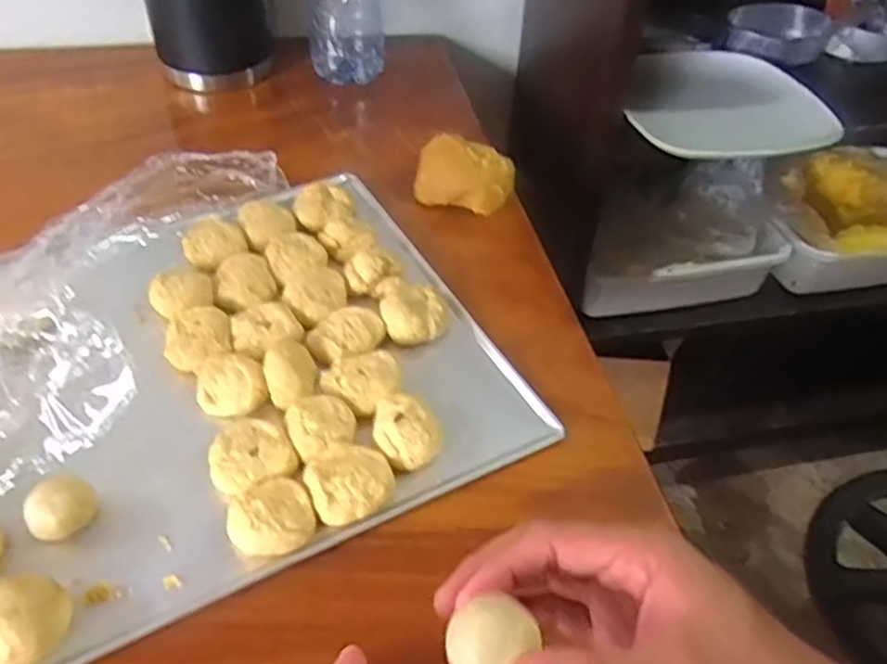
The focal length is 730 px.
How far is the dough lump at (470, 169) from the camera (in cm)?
64.5
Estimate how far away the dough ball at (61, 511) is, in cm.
40.4
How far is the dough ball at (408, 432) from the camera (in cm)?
45.9
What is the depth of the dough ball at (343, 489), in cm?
43.4
